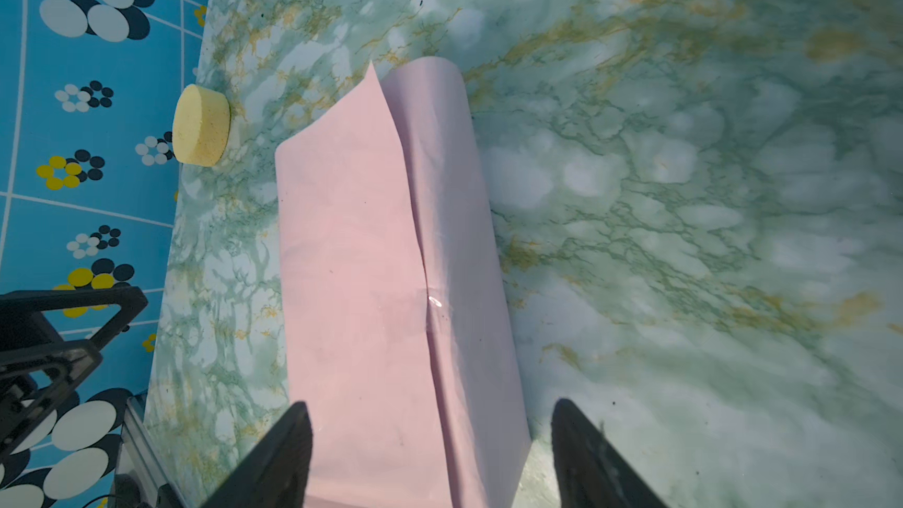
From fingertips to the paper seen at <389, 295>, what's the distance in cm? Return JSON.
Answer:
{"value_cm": 8.6}
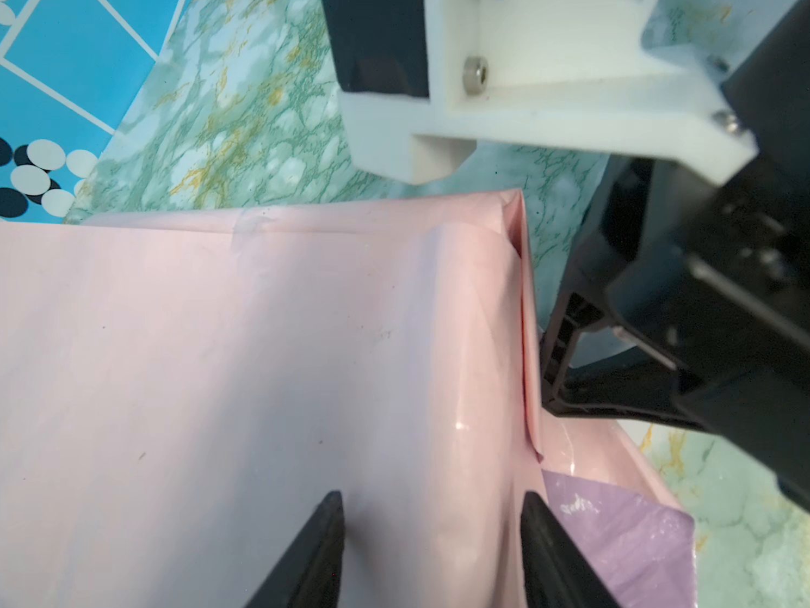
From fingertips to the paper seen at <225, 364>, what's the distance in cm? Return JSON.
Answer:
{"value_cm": 7.8}
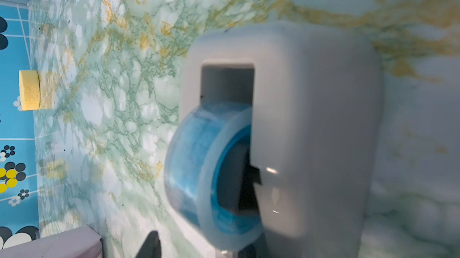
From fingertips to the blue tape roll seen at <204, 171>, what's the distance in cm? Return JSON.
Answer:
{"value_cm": 4.2}
